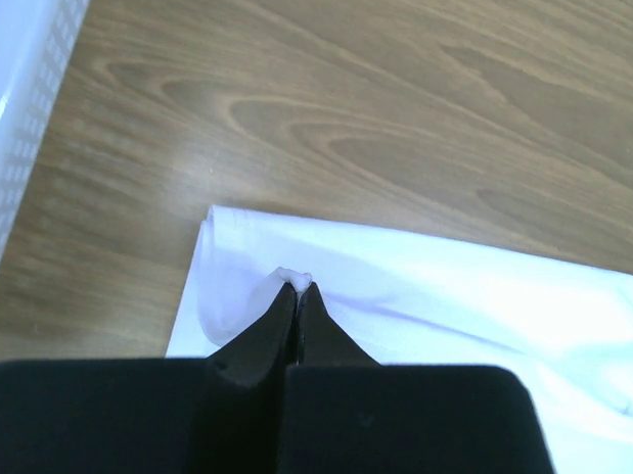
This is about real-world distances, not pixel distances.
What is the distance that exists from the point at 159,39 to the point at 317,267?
145 mm

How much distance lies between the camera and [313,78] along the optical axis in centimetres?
22.1

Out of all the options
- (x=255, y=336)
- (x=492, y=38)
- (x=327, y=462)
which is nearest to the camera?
(x=327, y=462)

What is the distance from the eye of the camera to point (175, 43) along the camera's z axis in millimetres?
207

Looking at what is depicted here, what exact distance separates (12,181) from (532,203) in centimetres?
27.5

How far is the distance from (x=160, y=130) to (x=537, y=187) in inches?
8.84

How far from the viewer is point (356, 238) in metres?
0.225

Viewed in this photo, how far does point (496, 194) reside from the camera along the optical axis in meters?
0.244

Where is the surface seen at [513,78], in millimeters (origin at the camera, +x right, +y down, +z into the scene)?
(120, -97, 243)

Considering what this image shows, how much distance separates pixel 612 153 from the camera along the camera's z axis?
10.16 inches

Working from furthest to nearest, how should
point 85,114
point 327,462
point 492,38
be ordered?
point 492,38
point 85,114
point 327,462

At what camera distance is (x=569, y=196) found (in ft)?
0.832

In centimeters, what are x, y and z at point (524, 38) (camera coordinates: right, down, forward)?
(12.7, -12.1, 24.3)

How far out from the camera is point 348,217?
0.747 feet

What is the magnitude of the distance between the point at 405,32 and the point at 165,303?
202 millimetres

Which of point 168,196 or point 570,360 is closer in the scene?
point 168,196

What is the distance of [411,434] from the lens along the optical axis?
2.9cm

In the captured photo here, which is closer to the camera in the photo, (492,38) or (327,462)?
(327,462)

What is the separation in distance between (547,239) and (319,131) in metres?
0.160

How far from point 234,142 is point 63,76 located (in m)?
0.088

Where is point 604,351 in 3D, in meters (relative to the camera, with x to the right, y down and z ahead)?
(0.186, 0.074, 0.254)

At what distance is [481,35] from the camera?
23.7 cm
